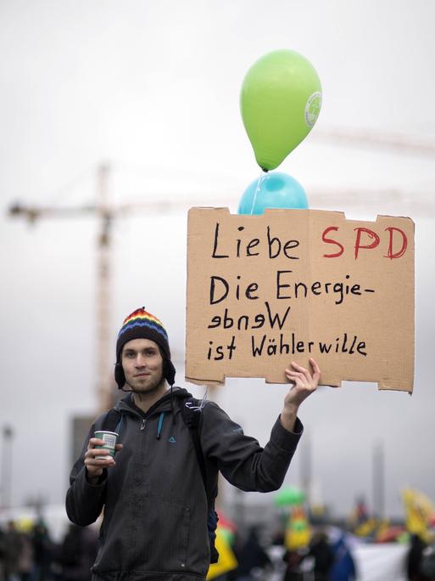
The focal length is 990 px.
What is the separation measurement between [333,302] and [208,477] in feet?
2.86

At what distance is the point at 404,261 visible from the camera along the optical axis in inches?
164

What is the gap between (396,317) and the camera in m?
4.10

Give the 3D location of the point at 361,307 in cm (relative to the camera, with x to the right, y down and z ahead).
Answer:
(59, 7, 407)

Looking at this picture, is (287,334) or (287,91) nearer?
(287,334)

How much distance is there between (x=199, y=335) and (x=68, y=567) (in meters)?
10.2

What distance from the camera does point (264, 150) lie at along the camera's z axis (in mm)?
5027

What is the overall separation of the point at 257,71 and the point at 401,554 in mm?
10964

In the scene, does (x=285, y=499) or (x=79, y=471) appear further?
(x=285, y=499)

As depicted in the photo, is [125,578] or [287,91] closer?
[125,578]

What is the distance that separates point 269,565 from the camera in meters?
15.5

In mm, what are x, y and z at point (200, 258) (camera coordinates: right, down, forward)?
(-70, -131, 4086)

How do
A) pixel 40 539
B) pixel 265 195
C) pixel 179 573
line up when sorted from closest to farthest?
pixel 179 573 < pixel 265 195 < pixel 40 539

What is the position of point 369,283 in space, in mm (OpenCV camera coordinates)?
(630, -30, 4113)

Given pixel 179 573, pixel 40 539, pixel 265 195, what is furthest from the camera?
pixel 40 539

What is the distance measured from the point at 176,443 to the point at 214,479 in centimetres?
25

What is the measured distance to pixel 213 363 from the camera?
3.98 metres

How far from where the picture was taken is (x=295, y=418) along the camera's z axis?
3729 millimetres

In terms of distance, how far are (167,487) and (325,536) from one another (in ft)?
37.4

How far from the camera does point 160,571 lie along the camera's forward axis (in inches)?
148

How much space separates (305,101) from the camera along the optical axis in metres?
4.94

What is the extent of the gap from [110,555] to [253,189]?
79.3 inches

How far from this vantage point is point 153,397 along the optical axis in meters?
4.04
